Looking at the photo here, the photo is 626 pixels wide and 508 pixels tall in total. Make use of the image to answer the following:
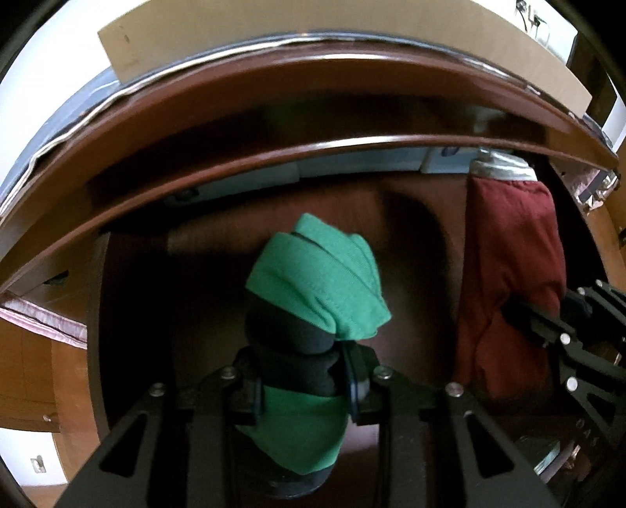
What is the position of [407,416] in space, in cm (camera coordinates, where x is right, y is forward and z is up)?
(3.0, 5.6, -4.4)

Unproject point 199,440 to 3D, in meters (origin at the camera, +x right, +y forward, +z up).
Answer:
(-0.028, 0.047, -0.046)

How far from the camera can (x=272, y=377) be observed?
83mm

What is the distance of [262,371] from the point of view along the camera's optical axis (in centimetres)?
8.4

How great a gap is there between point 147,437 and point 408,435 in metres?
0.07

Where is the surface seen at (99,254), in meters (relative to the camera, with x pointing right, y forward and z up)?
(-0.131, 0.111, 0.008)

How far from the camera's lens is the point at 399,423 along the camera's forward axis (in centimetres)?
5.4

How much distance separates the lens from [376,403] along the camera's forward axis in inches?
2.72

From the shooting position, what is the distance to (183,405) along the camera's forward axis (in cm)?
6.6

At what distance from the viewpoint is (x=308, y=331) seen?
0.08 meters

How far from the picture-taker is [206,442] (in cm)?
4.7

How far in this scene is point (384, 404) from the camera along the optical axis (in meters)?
0.07

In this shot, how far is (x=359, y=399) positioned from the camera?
0.07m
